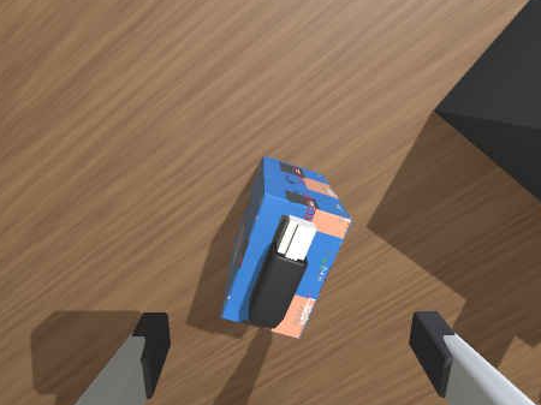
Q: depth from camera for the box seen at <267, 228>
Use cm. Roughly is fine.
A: 15cm
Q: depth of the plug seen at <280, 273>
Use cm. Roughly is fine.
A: 14cm
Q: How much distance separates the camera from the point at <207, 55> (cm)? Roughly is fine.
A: 19cm
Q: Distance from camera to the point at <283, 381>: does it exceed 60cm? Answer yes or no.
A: no
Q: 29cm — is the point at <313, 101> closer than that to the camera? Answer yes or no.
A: yes
